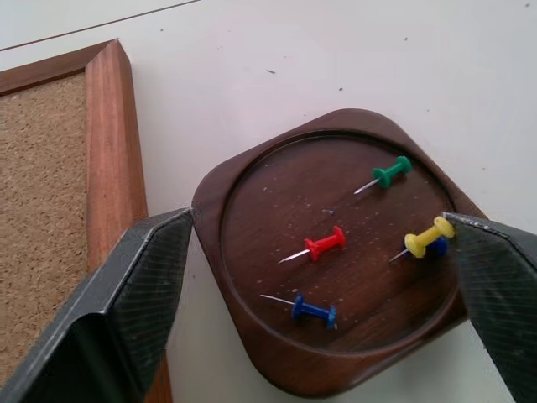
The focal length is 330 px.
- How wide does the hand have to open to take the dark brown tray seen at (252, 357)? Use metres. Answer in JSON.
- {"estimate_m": 0.099}
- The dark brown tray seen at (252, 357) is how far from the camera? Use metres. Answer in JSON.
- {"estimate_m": 0.102}
